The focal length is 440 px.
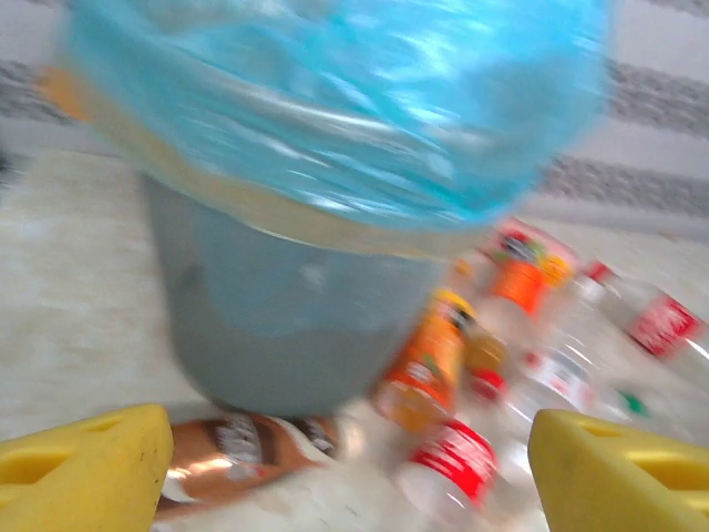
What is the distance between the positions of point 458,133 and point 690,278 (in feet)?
2.33

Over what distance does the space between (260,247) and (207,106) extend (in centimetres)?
7.2

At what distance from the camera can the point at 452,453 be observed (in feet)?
1.00

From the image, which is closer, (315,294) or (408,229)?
(408,229)

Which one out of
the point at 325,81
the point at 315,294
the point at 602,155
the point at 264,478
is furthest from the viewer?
the point at 602,155

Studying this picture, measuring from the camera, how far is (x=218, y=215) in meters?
0.20

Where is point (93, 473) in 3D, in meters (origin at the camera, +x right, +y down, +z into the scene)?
(-0.040, 0.032, 0.067)

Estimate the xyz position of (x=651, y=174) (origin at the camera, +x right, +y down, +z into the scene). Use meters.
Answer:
(0.476, -0.148, 0.674)

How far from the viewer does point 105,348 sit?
1.226ft

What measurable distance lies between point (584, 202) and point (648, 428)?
16.04 inches

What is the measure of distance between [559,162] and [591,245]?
0.460 ft

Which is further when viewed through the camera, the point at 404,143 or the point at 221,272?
the point at 221,272

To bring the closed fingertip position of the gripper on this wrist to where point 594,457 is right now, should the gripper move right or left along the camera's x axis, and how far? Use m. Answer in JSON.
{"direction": "right", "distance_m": 0.040}

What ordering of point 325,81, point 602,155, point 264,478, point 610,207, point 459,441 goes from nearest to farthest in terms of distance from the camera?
point 325,81 → point 264,478 → point 459,441 → point 602,155 → point 610,207

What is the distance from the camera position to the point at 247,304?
244 mm

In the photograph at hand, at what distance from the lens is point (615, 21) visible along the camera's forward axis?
0.51m

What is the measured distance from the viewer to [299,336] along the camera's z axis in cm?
25.9

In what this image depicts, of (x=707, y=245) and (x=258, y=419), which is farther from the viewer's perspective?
(x=707, y=245)

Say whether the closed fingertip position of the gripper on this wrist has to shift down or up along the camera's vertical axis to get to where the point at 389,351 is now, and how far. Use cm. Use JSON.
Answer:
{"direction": "down", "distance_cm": 2.6}

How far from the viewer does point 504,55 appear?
15.7cm

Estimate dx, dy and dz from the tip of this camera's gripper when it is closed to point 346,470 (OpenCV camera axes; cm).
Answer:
(-0.2, 12.5, 25.1)

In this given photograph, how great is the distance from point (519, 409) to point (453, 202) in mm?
265

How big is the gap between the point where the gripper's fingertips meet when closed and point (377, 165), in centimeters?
9.4

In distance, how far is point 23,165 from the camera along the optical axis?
1.747 feet

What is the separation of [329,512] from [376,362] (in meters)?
0.12

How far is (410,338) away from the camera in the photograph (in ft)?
1.28

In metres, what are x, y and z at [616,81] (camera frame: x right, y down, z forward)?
(0.351, -0.245, 0.562)
